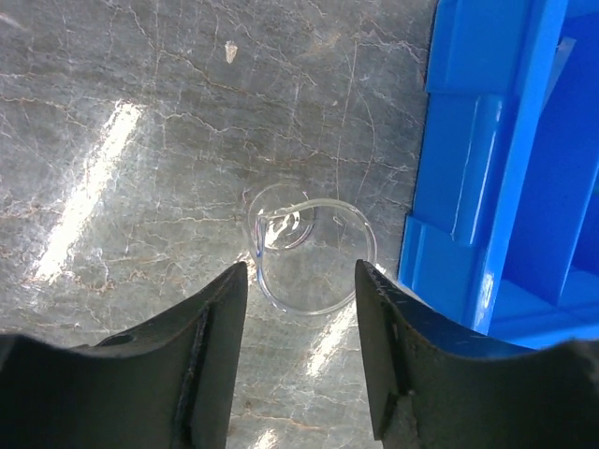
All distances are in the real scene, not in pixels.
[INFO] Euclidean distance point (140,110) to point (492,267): 0.19 metres.
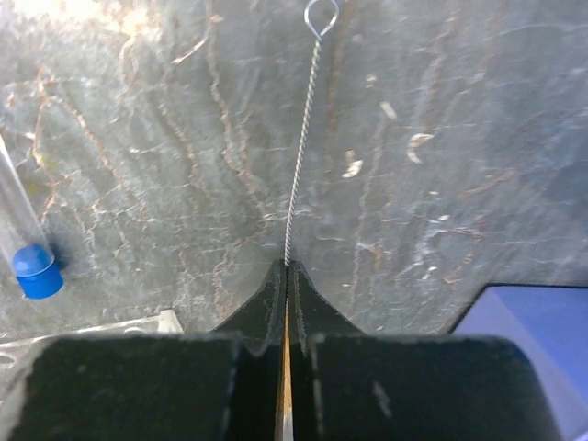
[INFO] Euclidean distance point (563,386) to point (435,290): 0.06 metres.
